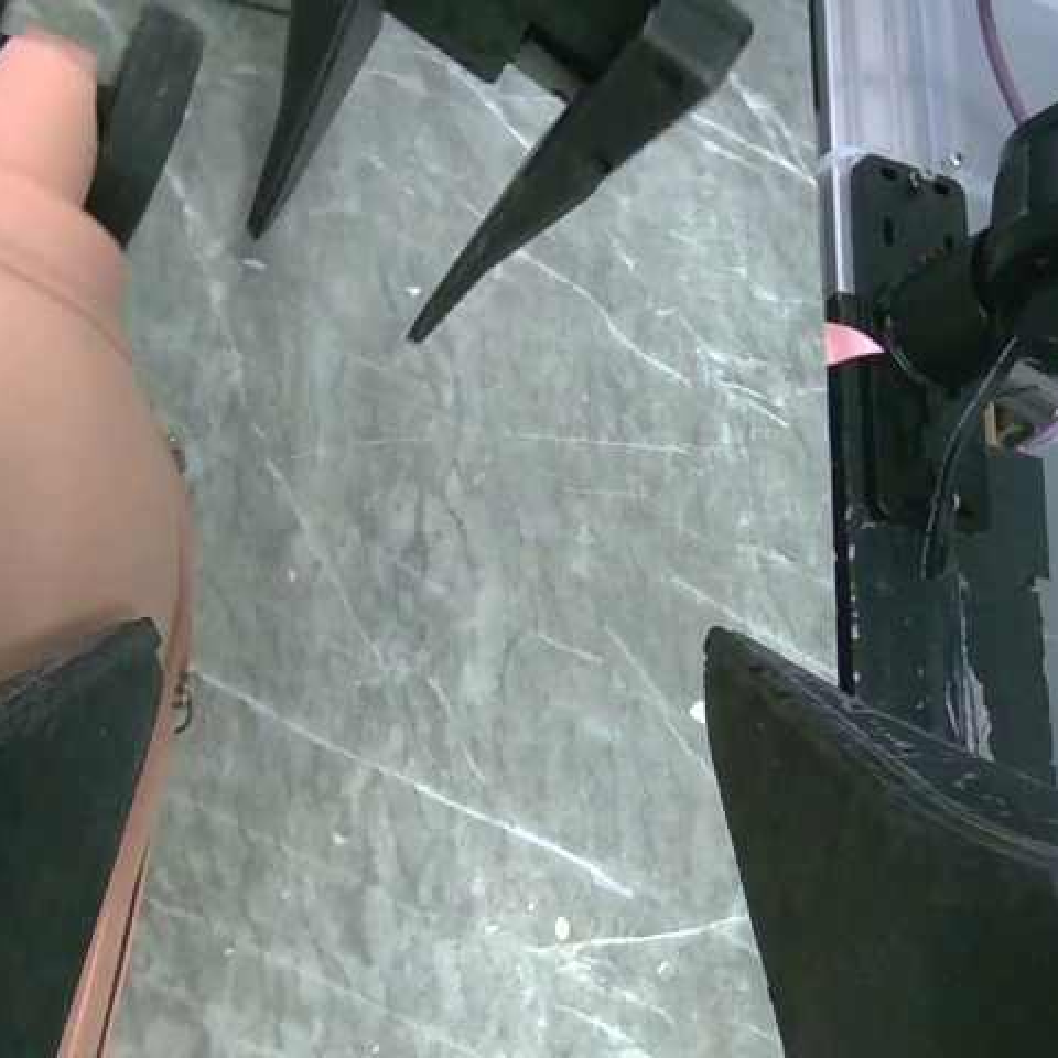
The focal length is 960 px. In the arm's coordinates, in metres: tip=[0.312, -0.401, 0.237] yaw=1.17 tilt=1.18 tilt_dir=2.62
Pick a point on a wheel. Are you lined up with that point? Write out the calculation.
Wheel: at (146, 100)
Going straight down, the gripper lands at: (278, 737)
Offset right in the image ≈ -0.054 m
Offset up in the image ≈ 0.103 m
Image right, in the arm's axes = (cos(yaw), sin(yaw)) = (cos(1.17), sin(1.17)) = (0.390, 0.921)
Image up, in the arm's axes = (-sin(yaw), cos(yaw)) = (-0.921, 0.390)
Move = offset right × image right + offset up × image up = -0.054 × (0.390, 0.921) + 0.103 × (-0.921, 0.390) = (-0.116, -0.010) m
New position = tip + move = (0.312, -0.401) + (-0.116, -0.010) = (0.196, -0.411) m
Length of the move = √((-0.116)² + (-0.010)²) = 0.116 m
Lined up (within 0.02 m)? 0.116 ≥ 0.02, so no
